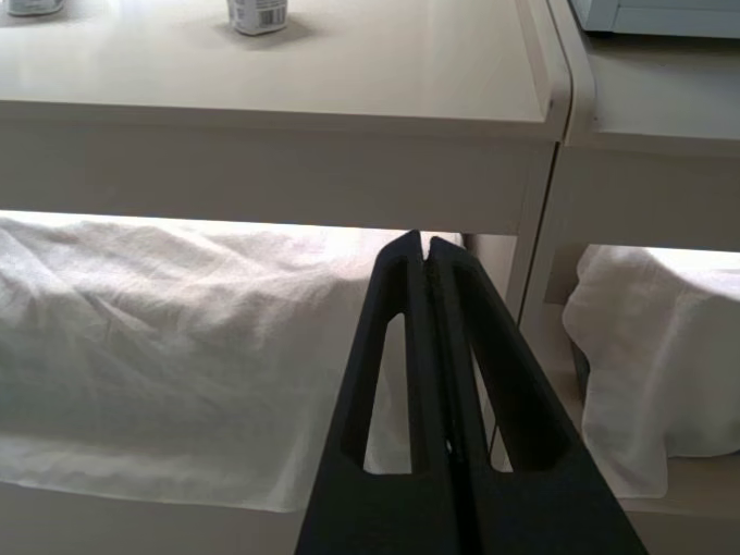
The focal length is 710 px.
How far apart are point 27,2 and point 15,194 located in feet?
0.586

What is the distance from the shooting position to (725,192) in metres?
0.508

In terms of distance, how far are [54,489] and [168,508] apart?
0.136 m

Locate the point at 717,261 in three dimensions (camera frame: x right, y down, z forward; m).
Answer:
(0.376, -0.017, 0.766)

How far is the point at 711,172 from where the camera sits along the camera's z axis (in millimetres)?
497

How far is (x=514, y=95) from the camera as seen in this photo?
51.2cm

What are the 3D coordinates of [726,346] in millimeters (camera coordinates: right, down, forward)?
(384, 75, 761)

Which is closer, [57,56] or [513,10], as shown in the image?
[57,56]

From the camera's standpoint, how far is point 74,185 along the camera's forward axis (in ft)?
1.792

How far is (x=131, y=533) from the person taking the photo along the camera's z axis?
937mm

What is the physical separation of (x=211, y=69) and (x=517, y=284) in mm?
301

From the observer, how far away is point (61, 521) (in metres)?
0.928

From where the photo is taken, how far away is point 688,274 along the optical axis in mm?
752

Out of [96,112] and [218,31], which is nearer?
[96,112]

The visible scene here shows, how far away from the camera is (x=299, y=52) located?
0.563 meters

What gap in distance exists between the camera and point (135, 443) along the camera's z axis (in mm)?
855

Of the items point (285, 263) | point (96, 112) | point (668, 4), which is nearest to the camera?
point (96, 112)

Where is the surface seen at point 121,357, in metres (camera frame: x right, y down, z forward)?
(-0.292, 0.094, 0.829)

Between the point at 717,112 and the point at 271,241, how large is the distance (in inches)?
19.38

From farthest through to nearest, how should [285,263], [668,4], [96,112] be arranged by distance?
[285,263] → [668,4] → [96,112]

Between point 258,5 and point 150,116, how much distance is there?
143 mm

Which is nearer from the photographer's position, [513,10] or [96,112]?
[96,112]

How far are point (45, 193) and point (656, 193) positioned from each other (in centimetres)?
46.4
